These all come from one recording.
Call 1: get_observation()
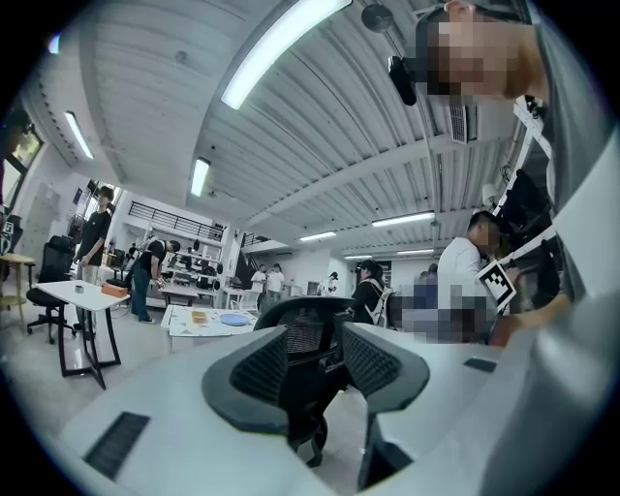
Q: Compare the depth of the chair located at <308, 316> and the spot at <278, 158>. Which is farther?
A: the spot at <278, 158>
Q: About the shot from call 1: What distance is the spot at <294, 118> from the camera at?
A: 4.4 feet
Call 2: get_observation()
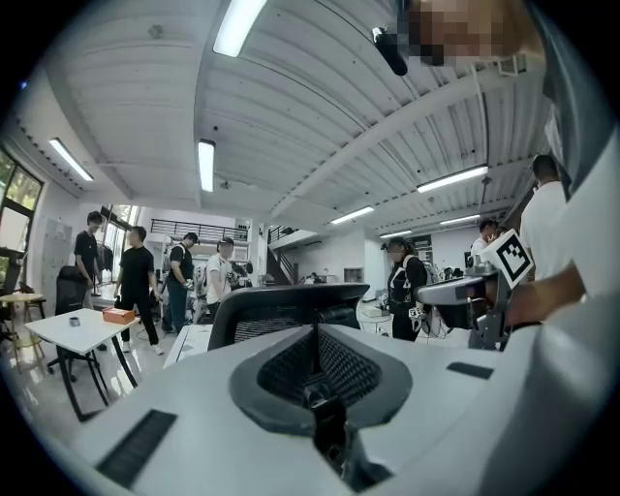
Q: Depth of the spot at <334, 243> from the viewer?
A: 18.0 feet
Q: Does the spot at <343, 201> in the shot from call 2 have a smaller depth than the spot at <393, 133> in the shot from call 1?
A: no
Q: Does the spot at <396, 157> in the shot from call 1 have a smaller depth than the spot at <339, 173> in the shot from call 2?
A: yes
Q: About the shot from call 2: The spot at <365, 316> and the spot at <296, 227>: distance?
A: 12.1 feet
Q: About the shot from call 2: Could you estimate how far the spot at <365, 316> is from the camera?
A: 5.1 feet
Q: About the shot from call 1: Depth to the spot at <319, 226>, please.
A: 14.1 feet
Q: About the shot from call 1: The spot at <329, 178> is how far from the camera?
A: 7.2 feet
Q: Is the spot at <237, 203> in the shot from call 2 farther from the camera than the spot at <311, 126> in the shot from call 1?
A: yes
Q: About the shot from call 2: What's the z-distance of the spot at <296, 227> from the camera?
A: 15.5 feet
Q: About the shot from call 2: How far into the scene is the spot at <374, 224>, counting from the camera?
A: 16.2 feet
